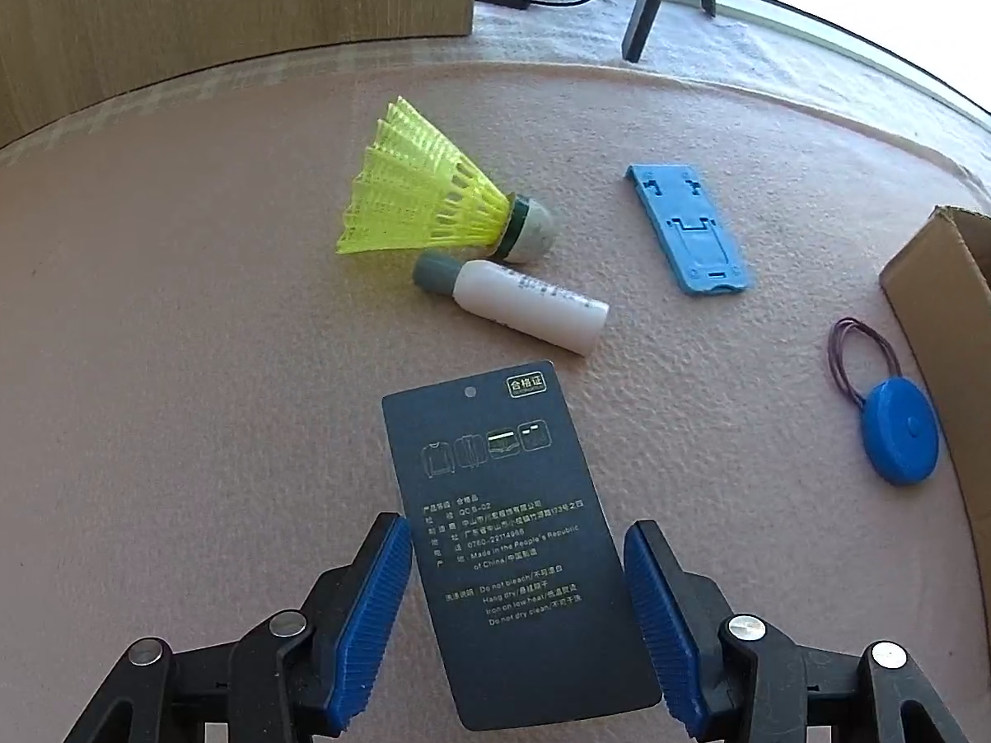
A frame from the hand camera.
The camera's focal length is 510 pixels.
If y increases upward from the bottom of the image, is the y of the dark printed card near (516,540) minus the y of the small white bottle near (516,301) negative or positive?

negative

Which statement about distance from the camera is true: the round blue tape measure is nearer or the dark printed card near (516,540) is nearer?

the dark printed card is nearer

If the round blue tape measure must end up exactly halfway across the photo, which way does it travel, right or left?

left

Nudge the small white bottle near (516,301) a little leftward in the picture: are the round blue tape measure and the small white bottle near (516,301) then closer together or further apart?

further apart

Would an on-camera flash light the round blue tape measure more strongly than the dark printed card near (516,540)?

no

